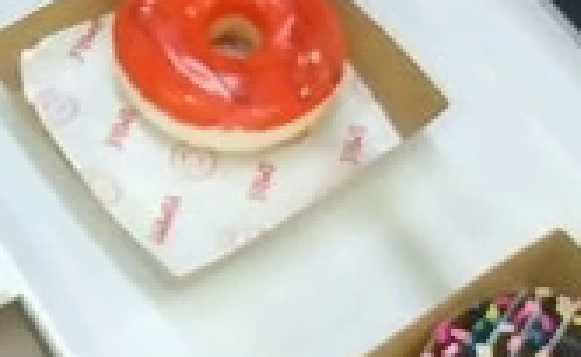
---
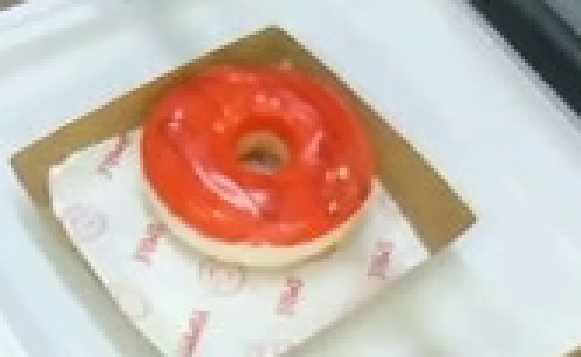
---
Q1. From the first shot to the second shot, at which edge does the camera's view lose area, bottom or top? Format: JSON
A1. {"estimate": "bottom"}

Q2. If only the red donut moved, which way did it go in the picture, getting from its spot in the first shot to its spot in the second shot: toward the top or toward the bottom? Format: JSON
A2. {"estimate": "toward the bottom"}

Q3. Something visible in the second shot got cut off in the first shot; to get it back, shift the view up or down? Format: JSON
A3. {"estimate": "up"}

